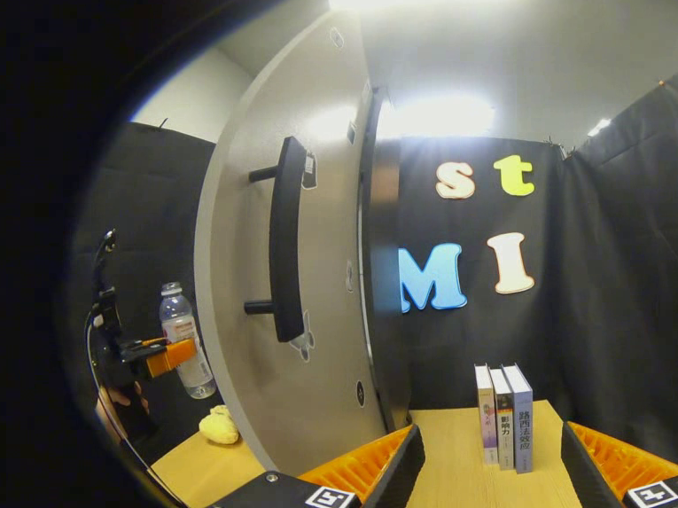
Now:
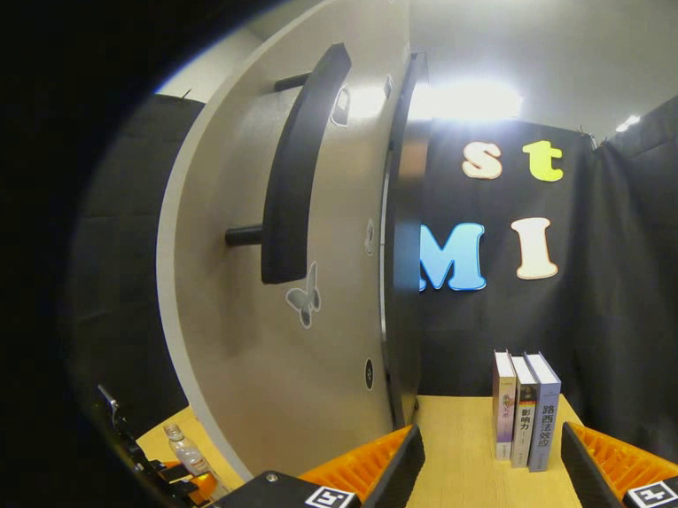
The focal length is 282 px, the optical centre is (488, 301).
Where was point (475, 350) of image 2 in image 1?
[461, 364]
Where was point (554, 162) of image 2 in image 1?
[525, 176]
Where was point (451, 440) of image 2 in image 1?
[443, 447]
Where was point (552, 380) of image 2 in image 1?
[525, 389]
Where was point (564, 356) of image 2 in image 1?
[550, 365]
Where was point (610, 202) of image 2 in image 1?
[580, 212]
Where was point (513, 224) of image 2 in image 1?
[489, 241]
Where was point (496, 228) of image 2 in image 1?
[473, 246]
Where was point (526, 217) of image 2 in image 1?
[500, 233]
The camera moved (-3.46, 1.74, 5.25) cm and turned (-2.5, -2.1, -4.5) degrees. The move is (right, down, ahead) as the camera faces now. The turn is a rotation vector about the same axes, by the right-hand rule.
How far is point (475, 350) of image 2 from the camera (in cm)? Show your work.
In image 1: (461, 364)
Lens distortion: too large to triangulate
Depth by eye ≈ 106.7 cm
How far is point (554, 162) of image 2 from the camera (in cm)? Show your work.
In image 1: (525, 176)
Lens distortion: too large to triangulate
Depth by eye ≈ 119.6 cm
